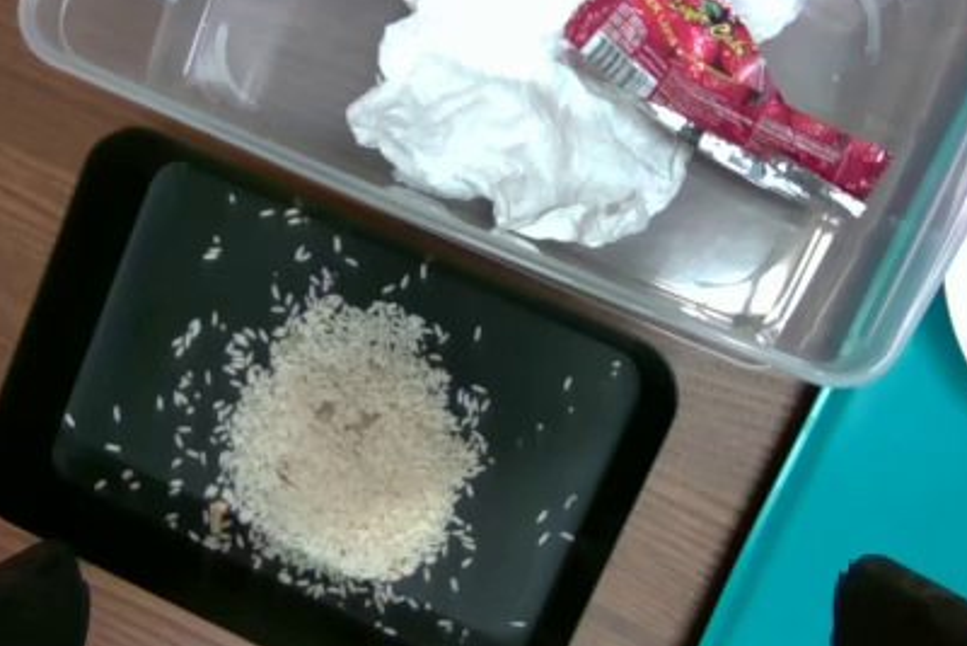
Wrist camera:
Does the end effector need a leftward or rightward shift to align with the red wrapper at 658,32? right
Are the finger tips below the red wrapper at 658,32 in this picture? yes
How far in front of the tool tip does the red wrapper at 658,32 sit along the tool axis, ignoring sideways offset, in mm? 259 millimetres
